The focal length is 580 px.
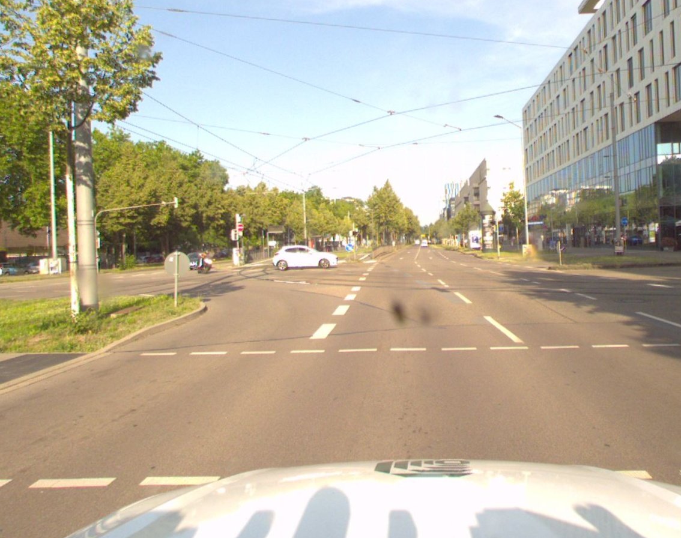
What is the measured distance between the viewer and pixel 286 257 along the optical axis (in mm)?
36774

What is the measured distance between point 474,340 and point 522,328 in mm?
1394

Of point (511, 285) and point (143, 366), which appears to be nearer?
point (143, 366)

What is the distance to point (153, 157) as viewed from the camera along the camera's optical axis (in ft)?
261

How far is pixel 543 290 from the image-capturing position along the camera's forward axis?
15.5 metres

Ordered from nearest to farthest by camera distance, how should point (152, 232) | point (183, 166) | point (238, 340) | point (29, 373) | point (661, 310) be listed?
point (29, 373) → point (238, 340) → point (661, 310) → point (152, 232) → point (183, 166)

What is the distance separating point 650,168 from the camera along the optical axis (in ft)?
152

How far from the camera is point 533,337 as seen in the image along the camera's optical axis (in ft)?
28.1

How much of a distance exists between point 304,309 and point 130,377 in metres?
6.53

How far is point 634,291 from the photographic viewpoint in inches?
568

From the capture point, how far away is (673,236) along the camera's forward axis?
43.7 metres

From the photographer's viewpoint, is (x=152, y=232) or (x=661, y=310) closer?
(x=661, y=310)

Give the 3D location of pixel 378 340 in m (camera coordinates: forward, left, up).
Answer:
(8.92, -0.63, -1.07)

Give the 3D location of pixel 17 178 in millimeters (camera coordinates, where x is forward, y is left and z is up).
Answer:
(52463, 26593, 7580)

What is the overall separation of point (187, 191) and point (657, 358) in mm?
65566

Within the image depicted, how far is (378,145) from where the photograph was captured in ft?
84.7

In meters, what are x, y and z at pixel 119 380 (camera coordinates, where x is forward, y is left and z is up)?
(7.11, 2.46, -1.25)

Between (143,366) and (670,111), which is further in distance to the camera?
(670,111)

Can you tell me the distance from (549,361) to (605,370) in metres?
0.72

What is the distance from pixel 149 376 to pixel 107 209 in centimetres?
5521

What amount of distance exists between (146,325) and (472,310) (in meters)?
6.28

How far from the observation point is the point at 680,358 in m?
6.72

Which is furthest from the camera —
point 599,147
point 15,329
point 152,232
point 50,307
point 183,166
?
point 183,166
